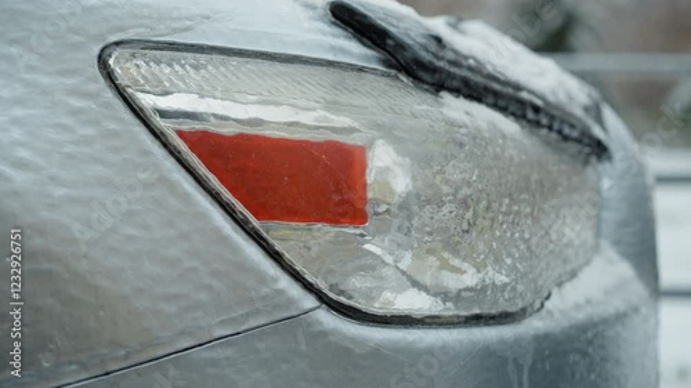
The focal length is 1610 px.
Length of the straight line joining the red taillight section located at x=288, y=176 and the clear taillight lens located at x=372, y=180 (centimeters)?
Roughly 7.2 cm
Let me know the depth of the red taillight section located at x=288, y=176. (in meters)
Roughly 1.251 m
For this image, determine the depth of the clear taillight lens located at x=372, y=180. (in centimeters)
Roughly 128.0 cm
